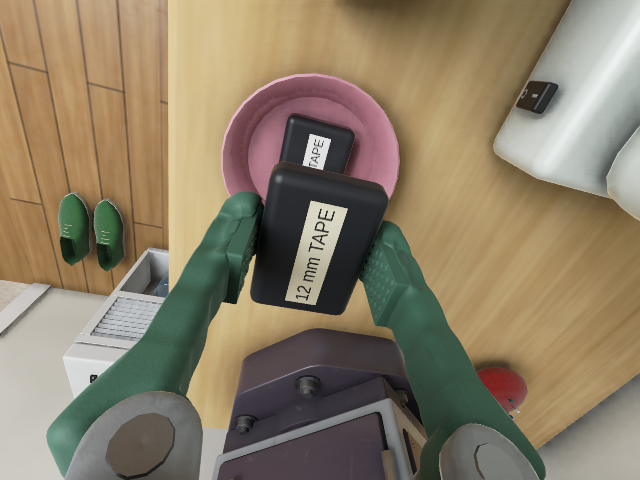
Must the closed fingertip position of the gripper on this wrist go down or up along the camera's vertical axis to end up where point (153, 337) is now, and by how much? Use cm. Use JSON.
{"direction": "down", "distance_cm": 2.2}

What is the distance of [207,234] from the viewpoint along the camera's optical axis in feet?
0.336

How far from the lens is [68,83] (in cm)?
87.2

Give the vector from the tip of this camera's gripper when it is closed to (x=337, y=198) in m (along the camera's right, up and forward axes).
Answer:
(0.009, 0.014, -0.026)

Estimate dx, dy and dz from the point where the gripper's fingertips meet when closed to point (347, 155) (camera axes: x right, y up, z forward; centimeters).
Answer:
(2.1, 5.5, 6.8)

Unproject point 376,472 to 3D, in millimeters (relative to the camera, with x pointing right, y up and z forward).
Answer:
(42, -171, 224)

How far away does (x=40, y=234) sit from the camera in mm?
1133

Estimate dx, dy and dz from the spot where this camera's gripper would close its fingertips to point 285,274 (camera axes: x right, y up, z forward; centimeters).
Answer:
(-1.2, -1.6, -0.8)

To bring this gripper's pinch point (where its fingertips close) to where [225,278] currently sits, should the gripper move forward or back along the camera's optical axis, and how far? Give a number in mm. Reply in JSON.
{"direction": "back", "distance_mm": 40}

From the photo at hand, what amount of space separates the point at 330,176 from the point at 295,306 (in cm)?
6.2

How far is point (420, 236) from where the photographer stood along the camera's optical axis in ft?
0.863

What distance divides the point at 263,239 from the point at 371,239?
0.140 feet

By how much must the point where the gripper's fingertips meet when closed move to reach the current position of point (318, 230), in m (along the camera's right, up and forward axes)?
(0.002, 0.003, -0.019)

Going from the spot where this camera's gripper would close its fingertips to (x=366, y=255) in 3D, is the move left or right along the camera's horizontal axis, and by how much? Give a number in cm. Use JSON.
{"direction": "right", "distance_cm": 2.2}

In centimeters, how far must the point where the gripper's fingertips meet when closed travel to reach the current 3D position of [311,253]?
1.5

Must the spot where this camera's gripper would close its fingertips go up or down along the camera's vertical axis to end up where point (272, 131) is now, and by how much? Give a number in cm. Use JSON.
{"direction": "up", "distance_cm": 7.3}

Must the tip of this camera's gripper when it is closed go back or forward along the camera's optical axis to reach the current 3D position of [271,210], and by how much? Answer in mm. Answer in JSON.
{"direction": "back", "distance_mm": 24}

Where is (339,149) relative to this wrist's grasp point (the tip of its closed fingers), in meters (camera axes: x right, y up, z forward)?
(0.016, 0.058, 0.064)

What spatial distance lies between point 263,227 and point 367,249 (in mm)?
42

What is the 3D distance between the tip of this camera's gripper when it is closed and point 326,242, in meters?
0.017
